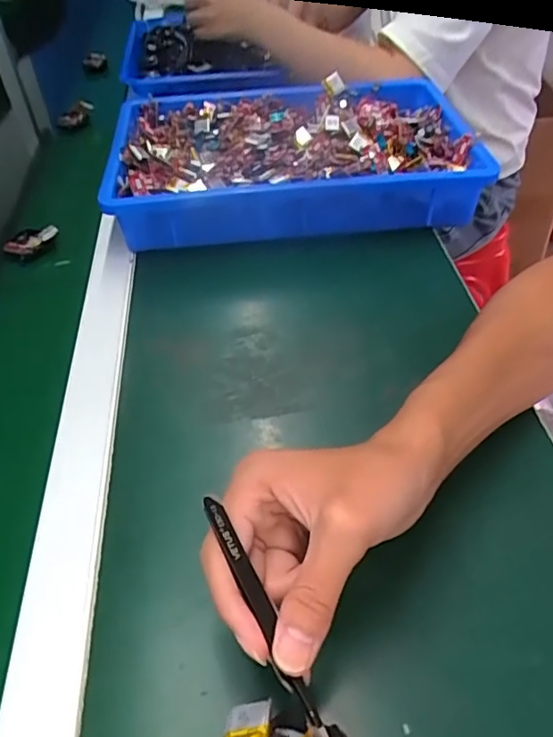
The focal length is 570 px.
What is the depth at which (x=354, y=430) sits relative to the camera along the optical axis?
40.4 centimetres

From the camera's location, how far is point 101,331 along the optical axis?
51.1cm

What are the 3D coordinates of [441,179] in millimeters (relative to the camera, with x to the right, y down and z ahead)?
(150, -172, 516)

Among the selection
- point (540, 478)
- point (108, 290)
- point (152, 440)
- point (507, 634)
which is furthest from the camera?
point (108, 290)

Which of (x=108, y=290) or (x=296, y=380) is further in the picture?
(x=108, y=290)

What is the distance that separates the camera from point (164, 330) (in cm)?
48.6

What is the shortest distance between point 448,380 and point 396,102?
42.6 centimetres

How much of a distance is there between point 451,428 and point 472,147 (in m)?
0.365

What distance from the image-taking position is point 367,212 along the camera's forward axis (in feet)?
1.788

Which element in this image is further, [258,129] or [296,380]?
[258,129]

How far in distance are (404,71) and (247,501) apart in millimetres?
696

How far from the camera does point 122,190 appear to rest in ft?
1.779

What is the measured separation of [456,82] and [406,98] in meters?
0.199

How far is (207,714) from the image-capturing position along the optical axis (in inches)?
10.97

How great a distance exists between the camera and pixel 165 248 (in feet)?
1.788

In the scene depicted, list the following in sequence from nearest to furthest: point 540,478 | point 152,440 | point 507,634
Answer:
point 507,634
point 540,478
point 152,440

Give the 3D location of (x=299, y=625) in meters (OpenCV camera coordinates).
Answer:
(0.010, 0.110, 0.242)

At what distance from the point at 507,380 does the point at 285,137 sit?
37.3 cm

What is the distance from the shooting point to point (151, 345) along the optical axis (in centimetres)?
46.8

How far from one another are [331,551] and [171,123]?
549 millimetres

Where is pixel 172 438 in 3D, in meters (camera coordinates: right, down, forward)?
(-0.074, 0.050, 0.402)

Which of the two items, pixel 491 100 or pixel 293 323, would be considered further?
pixel 491 100

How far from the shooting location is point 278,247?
21.52 inches
